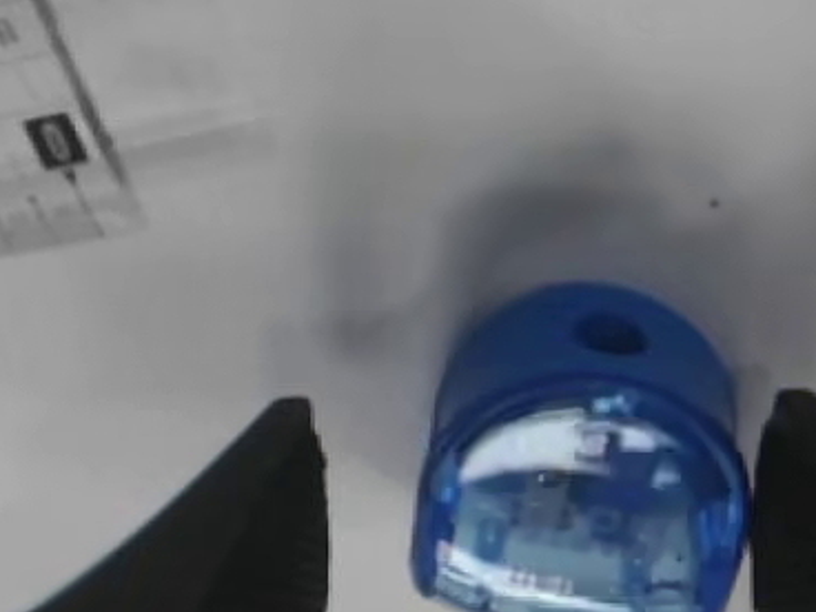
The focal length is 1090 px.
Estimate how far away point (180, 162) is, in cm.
12.3
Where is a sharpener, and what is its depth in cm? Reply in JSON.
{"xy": [584, 468], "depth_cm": 11.5}
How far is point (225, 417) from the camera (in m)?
0.140
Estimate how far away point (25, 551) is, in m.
0.153
